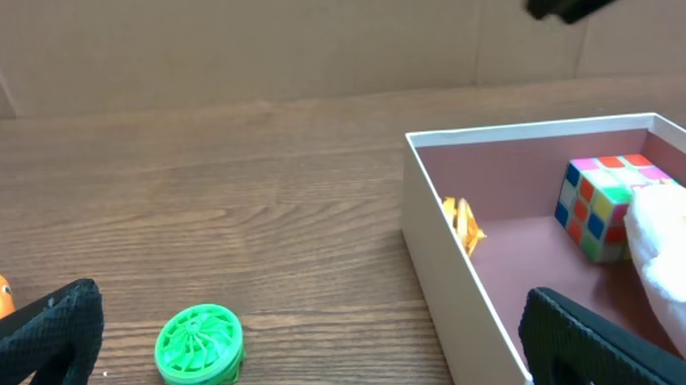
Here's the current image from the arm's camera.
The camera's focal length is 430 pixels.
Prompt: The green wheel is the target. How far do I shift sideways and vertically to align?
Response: Left 0.066 m and down 0.143 m

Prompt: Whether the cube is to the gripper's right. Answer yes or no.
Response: Yes

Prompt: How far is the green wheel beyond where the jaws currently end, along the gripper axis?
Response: 0.101 m

